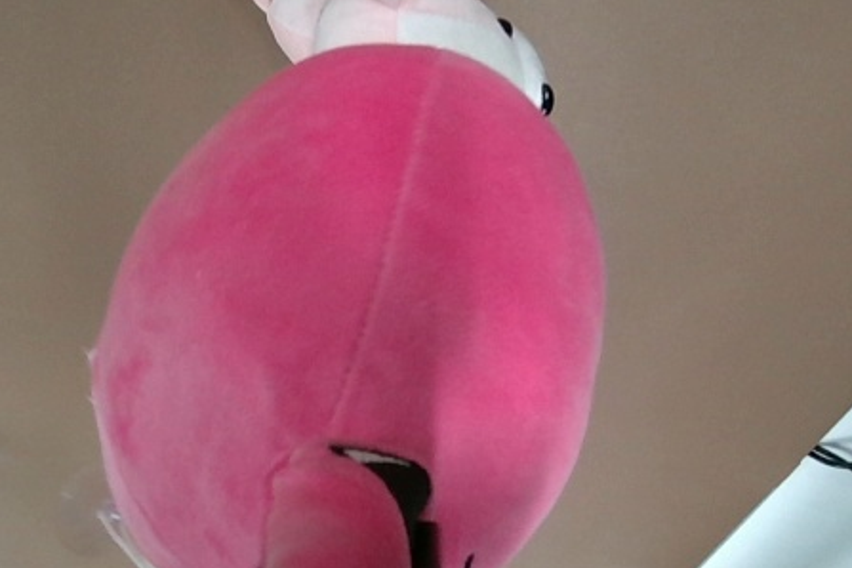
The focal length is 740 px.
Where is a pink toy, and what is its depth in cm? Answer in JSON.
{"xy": [361, 277], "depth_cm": 16.0}
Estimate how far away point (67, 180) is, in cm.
55.2
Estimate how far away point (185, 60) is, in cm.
48.3
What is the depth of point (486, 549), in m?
0.159
